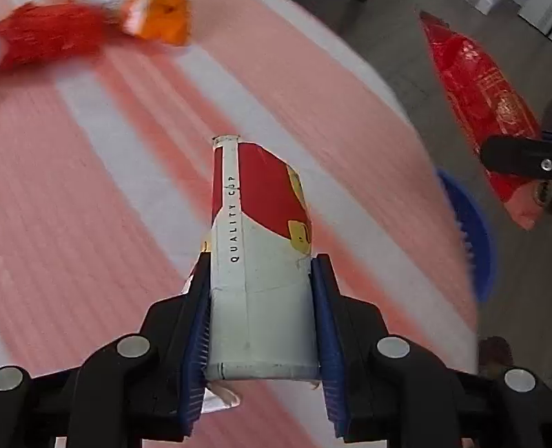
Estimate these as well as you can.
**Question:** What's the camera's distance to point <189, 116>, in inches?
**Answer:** 9.4 in

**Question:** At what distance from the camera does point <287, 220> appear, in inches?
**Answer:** 4.7 in

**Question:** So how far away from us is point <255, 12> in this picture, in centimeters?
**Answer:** 31.7 cm

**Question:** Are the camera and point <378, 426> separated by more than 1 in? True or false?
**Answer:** true

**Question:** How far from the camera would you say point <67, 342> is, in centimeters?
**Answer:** 15.9 cm

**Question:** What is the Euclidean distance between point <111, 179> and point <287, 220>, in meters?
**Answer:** 0.123 m

